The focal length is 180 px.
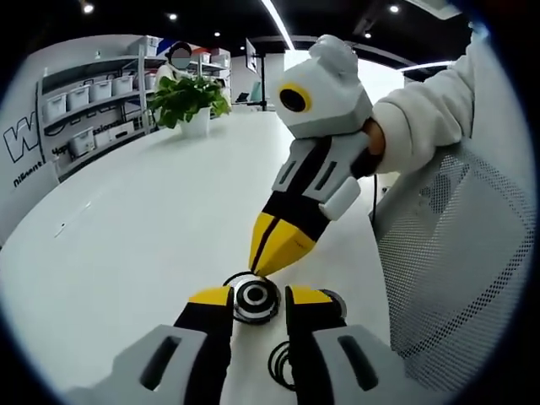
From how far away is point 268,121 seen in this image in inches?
40.23

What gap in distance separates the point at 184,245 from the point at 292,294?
0.159m

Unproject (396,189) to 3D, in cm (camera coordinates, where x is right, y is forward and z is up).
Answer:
(20.0, 22.2, 2.5)

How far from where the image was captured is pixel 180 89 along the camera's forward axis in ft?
1.860

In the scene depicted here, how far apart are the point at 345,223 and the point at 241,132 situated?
64.8cm

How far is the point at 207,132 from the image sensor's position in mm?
747

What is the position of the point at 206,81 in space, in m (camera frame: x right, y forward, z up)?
(-0.263, 0.614, 0.546)

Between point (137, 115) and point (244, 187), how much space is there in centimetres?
295.3

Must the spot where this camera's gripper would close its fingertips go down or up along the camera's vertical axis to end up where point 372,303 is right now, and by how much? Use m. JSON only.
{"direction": "down", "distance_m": 0.039}

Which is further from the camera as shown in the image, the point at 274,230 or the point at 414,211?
the point at 414,211

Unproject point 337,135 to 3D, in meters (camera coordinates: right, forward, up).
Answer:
(0.059, 0.130, 0.058)

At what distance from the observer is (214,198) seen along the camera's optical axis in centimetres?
29.1

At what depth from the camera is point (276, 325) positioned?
5.07 inches

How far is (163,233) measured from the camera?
21.9 cm

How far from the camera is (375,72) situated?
3.429 meters

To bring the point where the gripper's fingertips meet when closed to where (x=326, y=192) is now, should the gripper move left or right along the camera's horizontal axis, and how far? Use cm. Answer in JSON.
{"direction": "right", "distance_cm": 3.6}

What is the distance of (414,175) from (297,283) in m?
0.224

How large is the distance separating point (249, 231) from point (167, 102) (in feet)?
2.239

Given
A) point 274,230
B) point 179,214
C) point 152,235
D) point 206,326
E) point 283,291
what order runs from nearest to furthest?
point 206,326 → point 274,230 → point 283,291 → point 152,235 → point 179,214

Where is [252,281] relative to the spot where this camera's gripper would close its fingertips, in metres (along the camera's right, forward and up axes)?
(-0.015, 0.029, -0.007)

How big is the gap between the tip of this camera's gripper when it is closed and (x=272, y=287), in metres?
0.028

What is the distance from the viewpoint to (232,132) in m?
0.725

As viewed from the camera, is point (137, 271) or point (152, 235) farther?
point (152, 235)

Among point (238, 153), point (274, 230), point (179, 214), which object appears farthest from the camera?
point (238, 153)

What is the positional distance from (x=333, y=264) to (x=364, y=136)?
0.448 ft

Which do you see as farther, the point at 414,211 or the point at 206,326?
the point at 414,211

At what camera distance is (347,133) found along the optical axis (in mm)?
123
